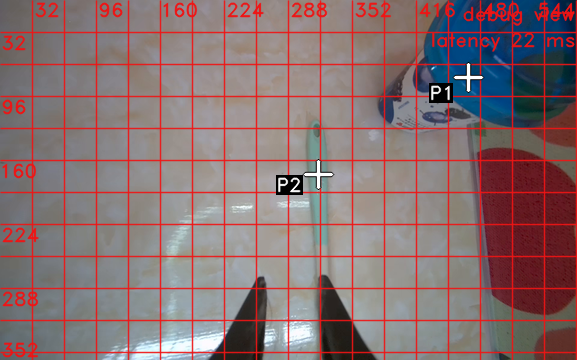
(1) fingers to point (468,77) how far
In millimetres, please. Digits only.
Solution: 156
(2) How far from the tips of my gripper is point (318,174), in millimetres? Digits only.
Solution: 125
